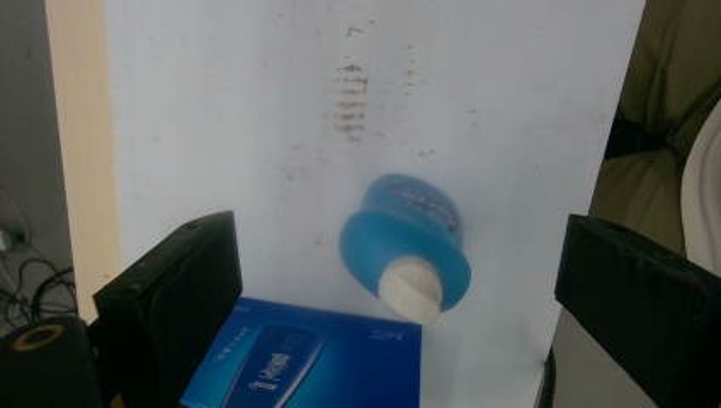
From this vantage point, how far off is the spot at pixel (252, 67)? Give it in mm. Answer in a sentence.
The distance between the lens and the spot at pixel (252, 67) is 367 mm.
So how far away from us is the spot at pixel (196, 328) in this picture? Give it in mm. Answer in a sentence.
Seen from the camera, the spot at pixel (196, 328) lies at a depth of 76 mm.
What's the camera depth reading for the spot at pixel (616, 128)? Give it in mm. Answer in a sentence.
The image puts the spot at pixel (616, 128) at a depth of 503 mm.
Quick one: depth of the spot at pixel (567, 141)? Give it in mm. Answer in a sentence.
The scene depth at the spot at pixel (567, 141) is 335 mm.
